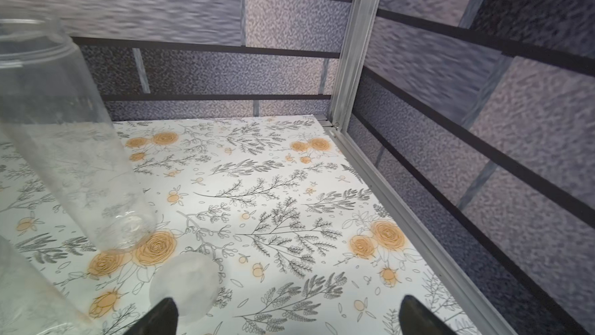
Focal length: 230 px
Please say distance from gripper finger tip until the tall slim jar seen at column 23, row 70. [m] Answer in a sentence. Distance from the claw tips to the tall slim jar seen at column 23, row 70 is estimated at 0.180 meters.
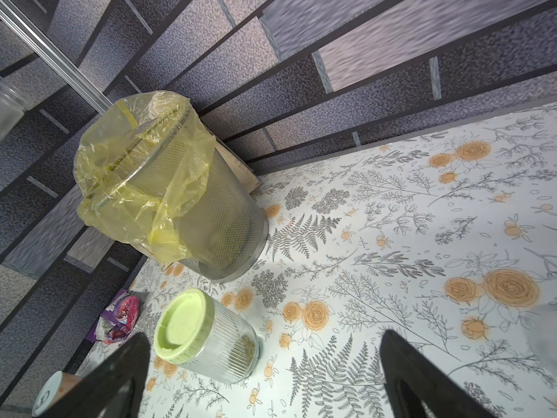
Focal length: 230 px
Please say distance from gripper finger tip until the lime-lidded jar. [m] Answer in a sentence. Distance from the claw tips to the lime-lidded jar is estimated at 0.204 meters.
